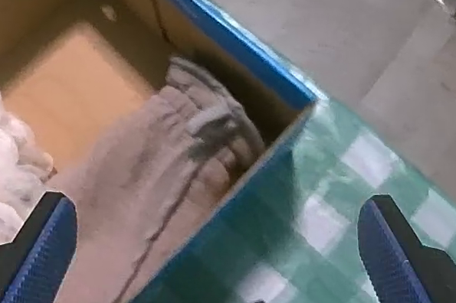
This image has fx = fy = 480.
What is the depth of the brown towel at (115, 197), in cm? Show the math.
True size ≈ 7.9 cm
Edges: (82, 164), (174, 254)
Apparent size = √((174 − 82)² + (254 − 164)²) = 129 px
Depth = focal length × true size ÷ apparent size = 480 × 7.9 ÷ 129 = 29.4 cm
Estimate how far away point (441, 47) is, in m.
1.081
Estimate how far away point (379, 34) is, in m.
1.097
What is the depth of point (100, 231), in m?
0.275
